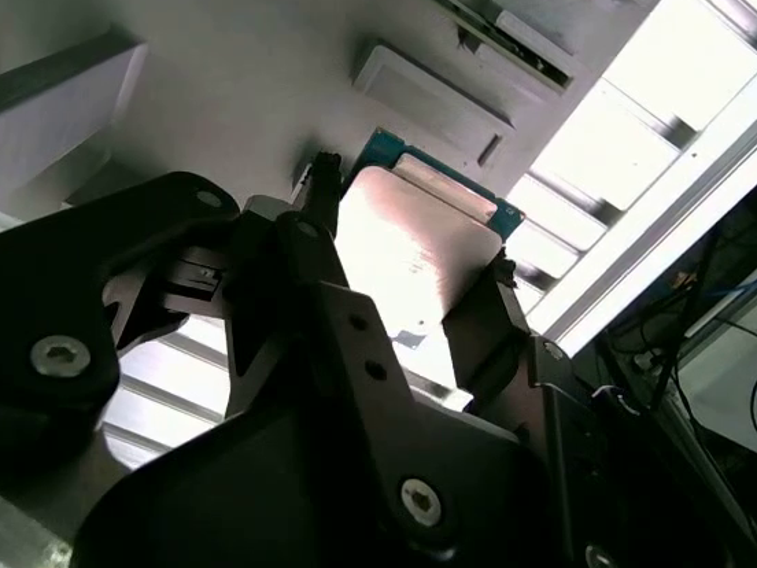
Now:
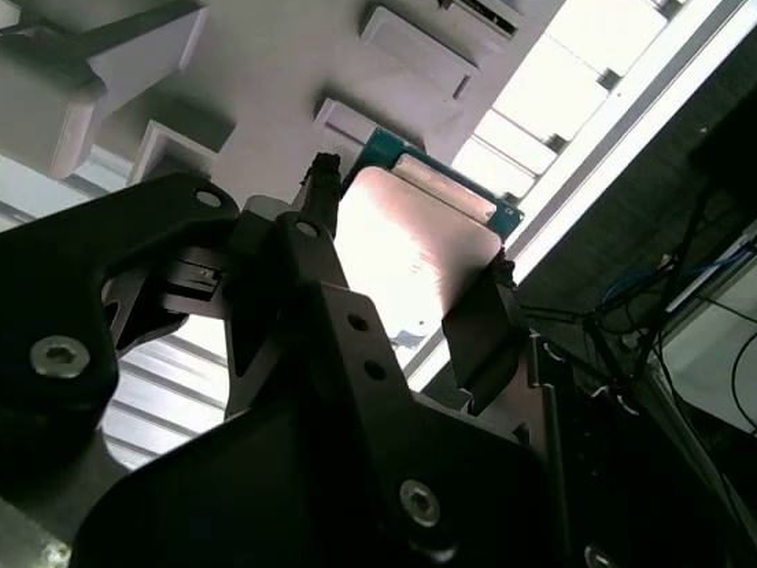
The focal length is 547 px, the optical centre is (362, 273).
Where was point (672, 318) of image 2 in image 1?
[689, 341]
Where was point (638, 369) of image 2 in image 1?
[656, 399]
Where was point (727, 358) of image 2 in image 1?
[746, 382]
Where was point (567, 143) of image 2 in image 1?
[620, 213]
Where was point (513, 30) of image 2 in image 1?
[565, 81]
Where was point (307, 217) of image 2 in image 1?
on the gripper
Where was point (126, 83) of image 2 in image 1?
out of view
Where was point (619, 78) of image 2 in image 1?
[695, 134]
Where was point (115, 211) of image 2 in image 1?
on the gripper
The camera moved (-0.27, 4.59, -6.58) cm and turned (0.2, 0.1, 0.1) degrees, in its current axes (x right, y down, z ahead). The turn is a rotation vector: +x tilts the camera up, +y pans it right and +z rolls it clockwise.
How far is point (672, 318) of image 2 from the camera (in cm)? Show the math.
Same point in image 1: (689, 341)
Lens distortion: small
Corrected for the turn = (689, 341) rotated by (-0.2, -0.1, -0.1) degrees = (688, 342)
Disparity in y = 342 - 318 = 24 px
Pixels from centre = 342 - 273 = 69 px
Depth = (focal length * move down - pixels from centre * move ahead) / disparity = (547 * 4.59 - 69 * (-6.58)) / 24 = (2510.73 - (-454.02)) / 24 = 2964.75 / 24 = 123.5 cm
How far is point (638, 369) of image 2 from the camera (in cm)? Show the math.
Same point in image 1: (656, 399)
Lens distortion: small
Corrected for the turn = (656, 399) rotated by (-0.2, -0.1, -0.1) degrees = (655, 400)
Disparity in y = 400 - 369 = 31 px
Pixels from centre = 400 - 273 = 127 px
Depth = (focal length * move down - pixels from centre * move ahead) / disparity = (547 * 4.59 - 127 * (-6.58)) / 31 = (2510.73 - (-835.66)) / 31 = 3346.39 / 31 = 107.9 cm
